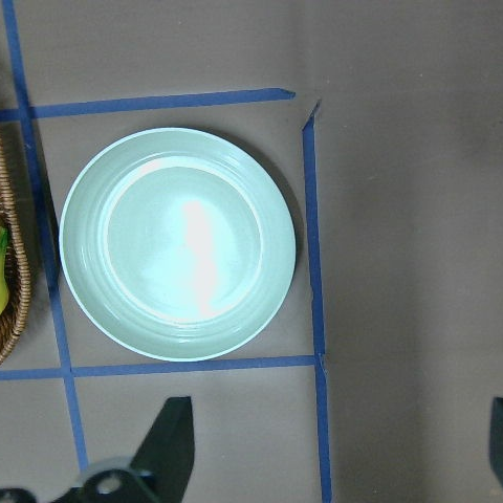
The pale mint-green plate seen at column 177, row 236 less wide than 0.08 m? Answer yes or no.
no
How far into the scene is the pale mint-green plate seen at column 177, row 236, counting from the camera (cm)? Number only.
42.2
